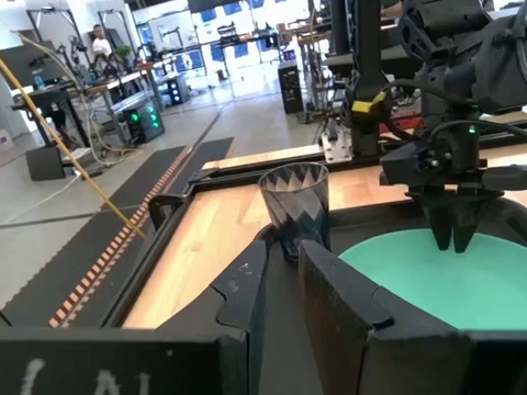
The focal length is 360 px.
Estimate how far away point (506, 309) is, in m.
0.343
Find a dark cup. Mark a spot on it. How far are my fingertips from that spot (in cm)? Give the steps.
Where the fingertips would meet: pixel (283, 263), depth ≈ 11.0 cm
Dark cup: pixel (298, 198), depth ≈ 44.2 cm
Forward = object depth - fingertip depth = 44.2 - 11.0 = 33.2 cm
Right of the fingertips ≈ 4.8 cm
Down from the fingertips ≈ -2.3 cm
Distance = √(forward² + right² + down²) = √(33.2² + 4.8² + (-2.3)²) = 33.6 cm
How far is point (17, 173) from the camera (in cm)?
490.7
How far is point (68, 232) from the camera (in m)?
2.899
